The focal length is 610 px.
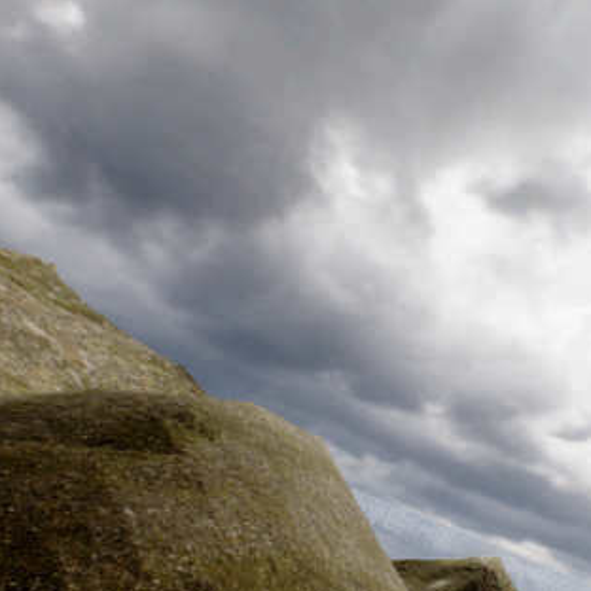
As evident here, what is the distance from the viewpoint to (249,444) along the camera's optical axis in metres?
10.2

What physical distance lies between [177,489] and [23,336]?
96.1 feet

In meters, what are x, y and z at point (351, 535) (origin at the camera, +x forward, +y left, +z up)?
(10.08, -0.98, -4.27)

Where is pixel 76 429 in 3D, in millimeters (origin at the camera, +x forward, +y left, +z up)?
(9242, 3189, -2073)

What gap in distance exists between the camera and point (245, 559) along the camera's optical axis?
728 centimetres

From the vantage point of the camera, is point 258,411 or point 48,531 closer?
point 48,531

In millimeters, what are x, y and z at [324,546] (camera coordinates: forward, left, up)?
(8718, -440, -3860)

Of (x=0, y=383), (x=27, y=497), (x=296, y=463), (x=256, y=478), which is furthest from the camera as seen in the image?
(x=0, y=383)

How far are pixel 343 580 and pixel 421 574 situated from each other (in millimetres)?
22704

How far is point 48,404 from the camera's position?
34.6 ft

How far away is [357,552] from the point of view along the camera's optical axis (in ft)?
31.4

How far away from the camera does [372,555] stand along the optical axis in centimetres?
1017

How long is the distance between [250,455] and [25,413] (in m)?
3.57

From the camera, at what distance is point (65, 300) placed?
201ft

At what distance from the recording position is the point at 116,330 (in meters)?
58.4

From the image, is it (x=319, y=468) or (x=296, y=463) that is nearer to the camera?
(x=296, y=463)

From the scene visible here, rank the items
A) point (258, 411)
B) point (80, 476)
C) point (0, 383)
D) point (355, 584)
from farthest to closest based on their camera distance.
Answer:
point (0, 383) > point (258, 411) > point (355, 584) > point (80, 476)

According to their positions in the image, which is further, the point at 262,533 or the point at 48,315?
the point at 48,315

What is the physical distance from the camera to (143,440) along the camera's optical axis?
910 centimetres

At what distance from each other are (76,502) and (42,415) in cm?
290

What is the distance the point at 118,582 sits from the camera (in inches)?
246

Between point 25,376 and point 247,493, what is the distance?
24986 millimetres

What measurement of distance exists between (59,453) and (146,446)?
1143mm
